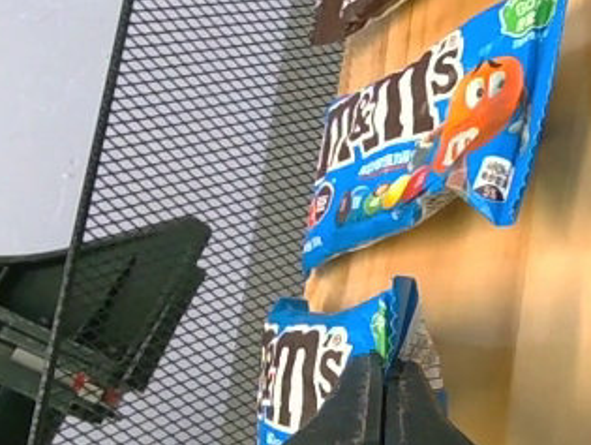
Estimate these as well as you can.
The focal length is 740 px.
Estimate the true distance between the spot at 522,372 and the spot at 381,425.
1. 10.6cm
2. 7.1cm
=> 2
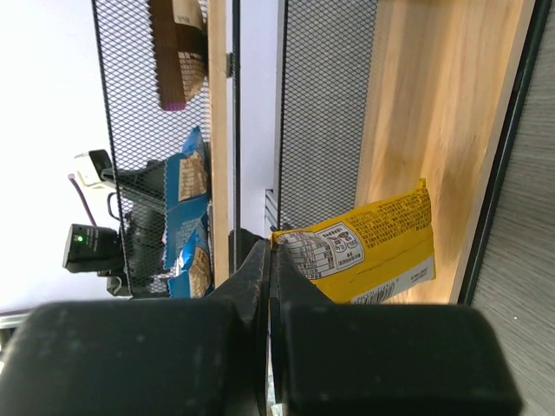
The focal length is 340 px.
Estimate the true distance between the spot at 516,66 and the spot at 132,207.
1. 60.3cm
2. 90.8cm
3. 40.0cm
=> 3
